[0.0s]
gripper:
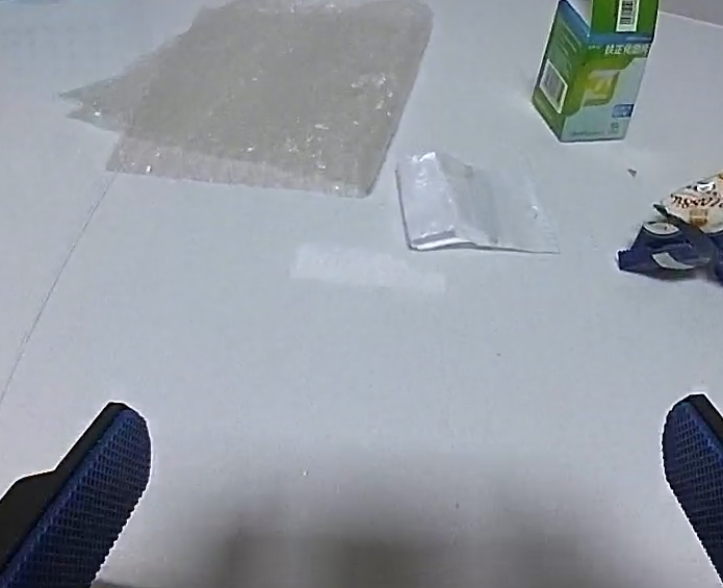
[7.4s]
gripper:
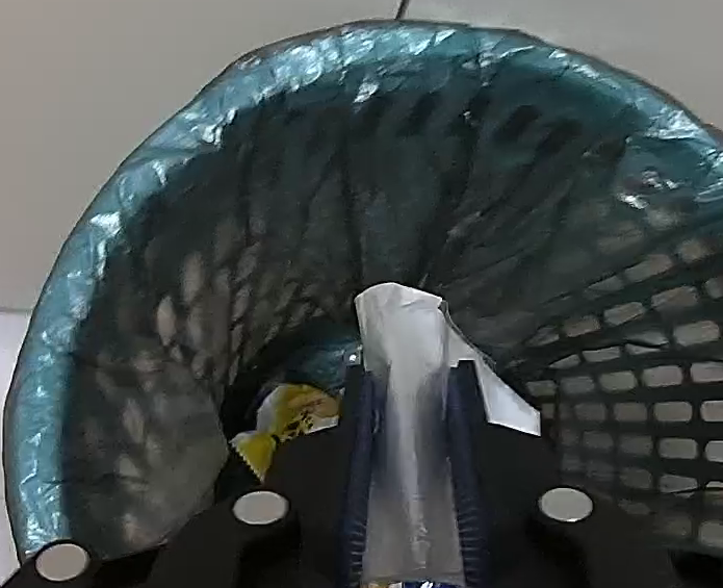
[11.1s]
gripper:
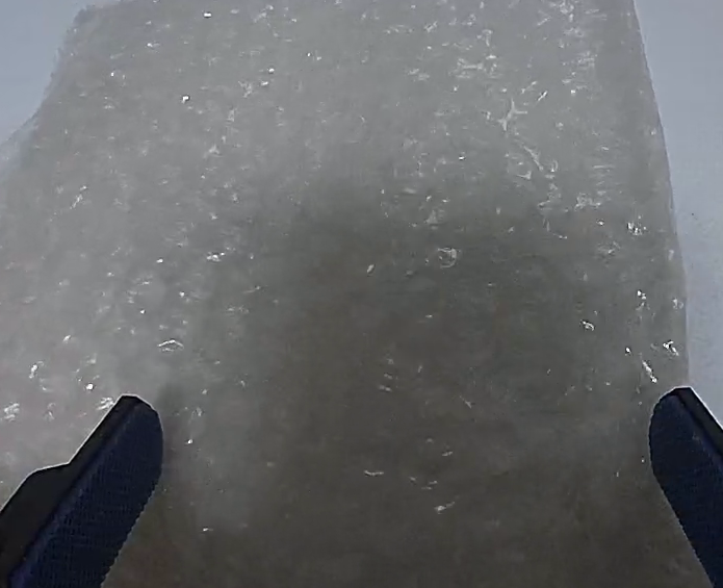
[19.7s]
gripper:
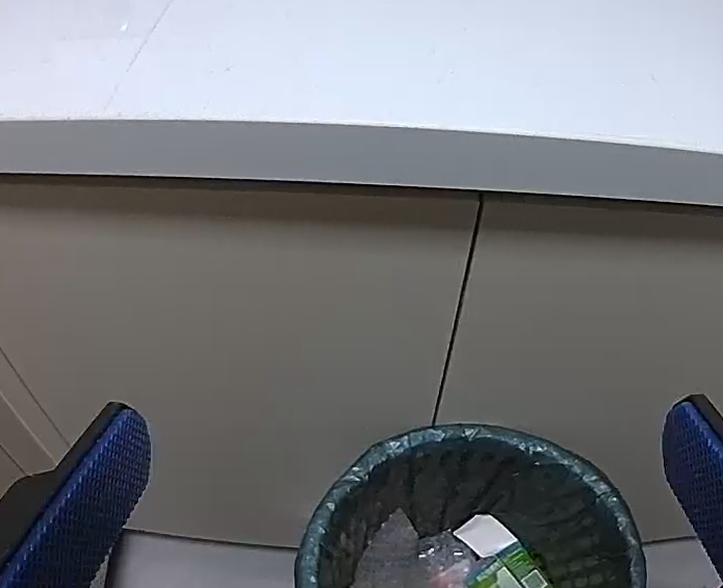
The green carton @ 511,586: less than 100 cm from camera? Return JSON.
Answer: {"value": true}
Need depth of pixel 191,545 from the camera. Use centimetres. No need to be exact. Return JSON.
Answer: {"value_cm": 92}
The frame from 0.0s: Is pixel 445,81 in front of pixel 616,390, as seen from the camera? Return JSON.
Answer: {"value": false}
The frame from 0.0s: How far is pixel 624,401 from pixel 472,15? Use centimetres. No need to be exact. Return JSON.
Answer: {"value_cm": 37}
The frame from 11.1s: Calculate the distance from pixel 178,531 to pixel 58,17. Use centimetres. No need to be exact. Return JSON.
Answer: {"value_cm": 17}
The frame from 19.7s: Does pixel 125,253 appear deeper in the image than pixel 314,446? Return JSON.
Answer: {"value": false}
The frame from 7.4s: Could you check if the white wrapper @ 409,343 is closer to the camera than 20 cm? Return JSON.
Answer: {"value": true}
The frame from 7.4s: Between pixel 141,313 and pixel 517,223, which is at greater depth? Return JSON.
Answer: {"value": "pixel 517,223"}
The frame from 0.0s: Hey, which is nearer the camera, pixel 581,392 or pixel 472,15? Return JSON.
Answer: {"value": "pixel 581,392"}
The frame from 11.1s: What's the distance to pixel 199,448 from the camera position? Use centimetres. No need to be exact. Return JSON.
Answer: {"value_cm": 12}
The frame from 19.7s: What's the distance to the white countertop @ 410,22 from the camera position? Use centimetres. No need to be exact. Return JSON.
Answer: {"value_cm": 37}
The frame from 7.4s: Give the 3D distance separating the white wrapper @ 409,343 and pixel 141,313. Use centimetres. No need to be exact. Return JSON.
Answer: {"value_cm": 10}
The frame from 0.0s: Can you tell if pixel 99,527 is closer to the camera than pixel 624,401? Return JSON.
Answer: {"value": true}
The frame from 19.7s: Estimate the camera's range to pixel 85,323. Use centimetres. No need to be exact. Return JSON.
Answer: {"value_cm": 47}
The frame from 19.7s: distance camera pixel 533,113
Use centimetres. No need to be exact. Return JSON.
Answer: {"value_cm": 31}
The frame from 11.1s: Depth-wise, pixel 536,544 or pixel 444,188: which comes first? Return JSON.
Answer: {"value": "pixel 536,544"}
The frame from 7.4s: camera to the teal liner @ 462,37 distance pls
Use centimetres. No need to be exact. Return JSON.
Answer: {"value_cm": 20}
